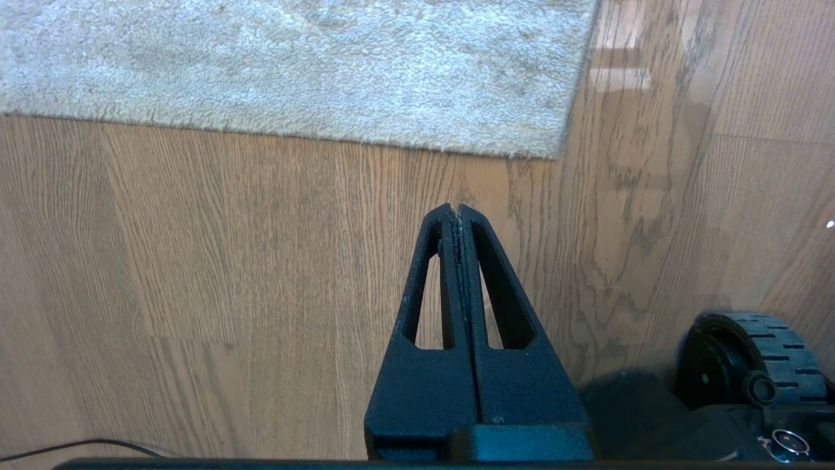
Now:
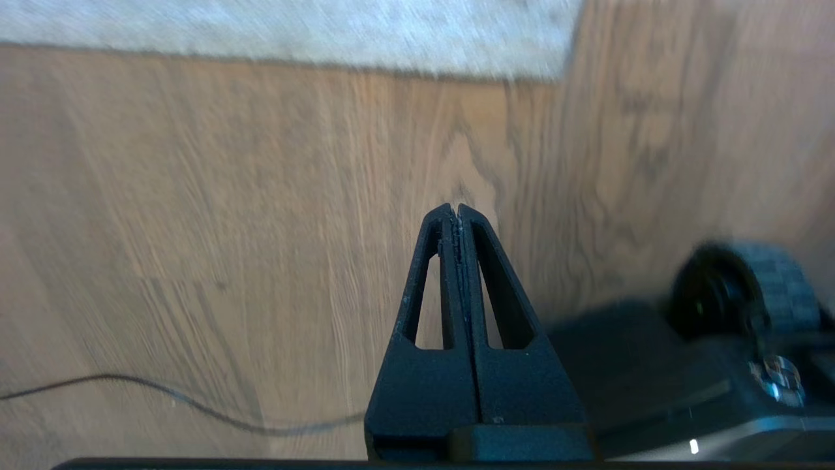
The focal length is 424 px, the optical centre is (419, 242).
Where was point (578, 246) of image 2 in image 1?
[581, 314]
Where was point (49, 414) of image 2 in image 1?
out of view
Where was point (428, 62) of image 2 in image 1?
[437, 140]
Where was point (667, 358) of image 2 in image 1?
[672, 426]
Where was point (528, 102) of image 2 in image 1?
[528, 177]
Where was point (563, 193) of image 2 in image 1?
[564, 262]
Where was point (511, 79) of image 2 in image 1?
[512, 157]
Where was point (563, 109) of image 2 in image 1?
[560, 184]
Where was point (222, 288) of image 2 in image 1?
[229, 349]
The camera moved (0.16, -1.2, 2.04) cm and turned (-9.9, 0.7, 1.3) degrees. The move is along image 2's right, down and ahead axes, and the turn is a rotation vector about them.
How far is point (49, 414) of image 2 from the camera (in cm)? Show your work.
In image 1: out of view, so can't triangulate
Depth by eye ≈ 76.7 cm
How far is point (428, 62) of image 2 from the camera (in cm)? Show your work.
In image 1: (437, 140)
Lens distortion: small
Corrected for the turn = (437, 140) rotated by (9.9, -0.7, -1.3) degrees = (429, 58)
Shift in y = 58 - 62 = -4 px, too small to triangulate
Depth by eye ≈ 37.8 cm
